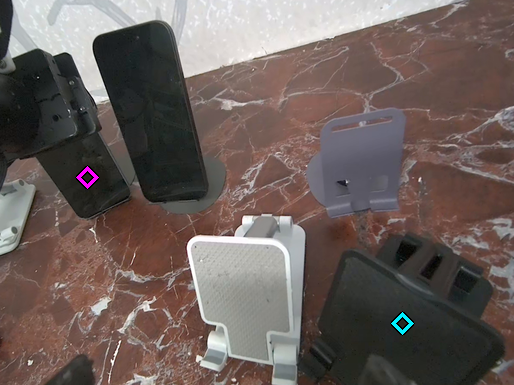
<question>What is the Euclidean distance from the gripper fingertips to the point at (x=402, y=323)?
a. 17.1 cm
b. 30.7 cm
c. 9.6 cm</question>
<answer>c.</answer>
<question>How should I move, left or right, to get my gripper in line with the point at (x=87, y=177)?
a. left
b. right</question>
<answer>a.</answer>
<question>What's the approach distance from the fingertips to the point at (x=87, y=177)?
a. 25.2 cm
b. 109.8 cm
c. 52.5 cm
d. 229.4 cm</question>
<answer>a.</answer>
